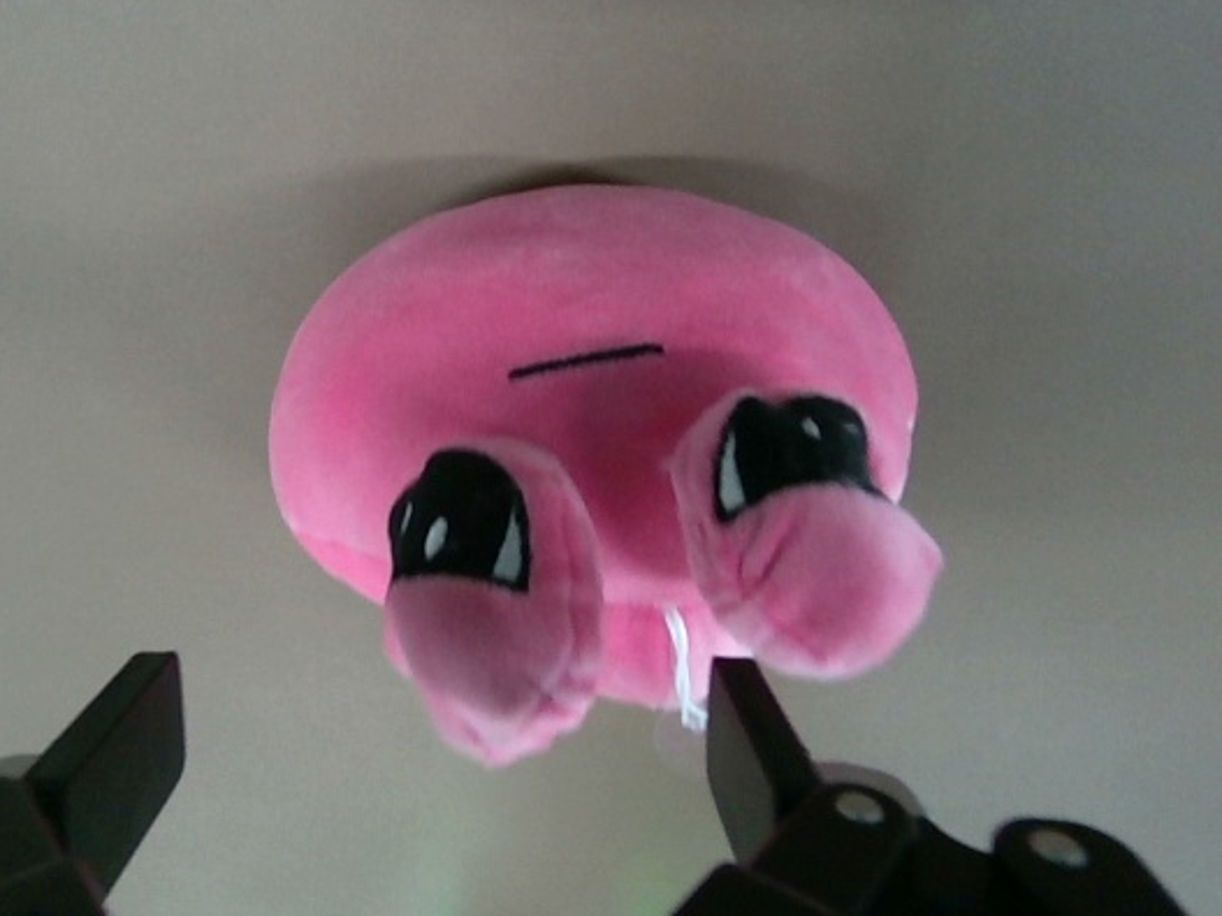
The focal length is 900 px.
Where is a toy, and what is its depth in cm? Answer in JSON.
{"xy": [594, 423], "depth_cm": 19.3}
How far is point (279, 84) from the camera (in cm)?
28.6
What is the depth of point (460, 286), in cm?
21.6
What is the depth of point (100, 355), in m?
0.336
